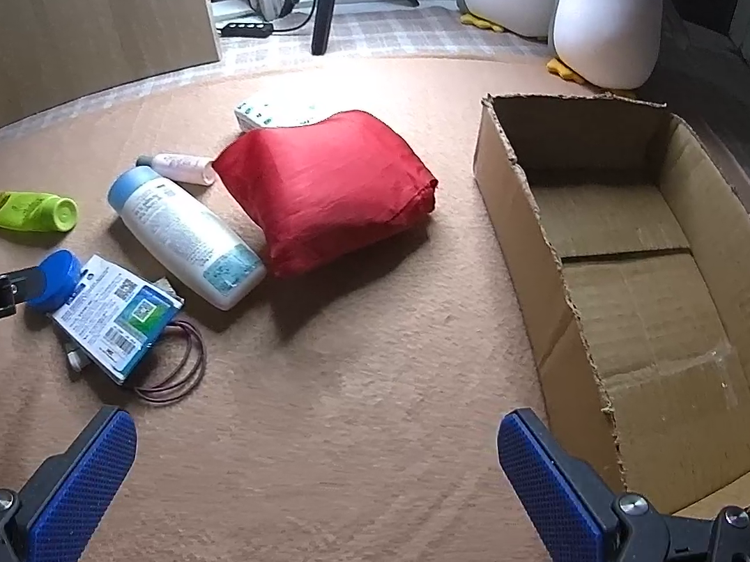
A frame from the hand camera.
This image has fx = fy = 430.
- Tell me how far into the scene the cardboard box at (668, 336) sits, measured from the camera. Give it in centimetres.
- 19.4 cm
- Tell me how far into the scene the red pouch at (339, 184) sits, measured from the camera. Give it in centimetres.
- 23.1 cm
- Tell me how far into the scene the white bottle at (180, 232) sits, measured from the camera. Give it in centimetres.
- 25.0 cm
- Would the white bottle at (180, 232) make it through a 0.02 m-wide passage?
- No
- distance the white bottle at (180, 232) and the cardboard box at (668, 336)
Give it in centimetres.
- 30.6 cm
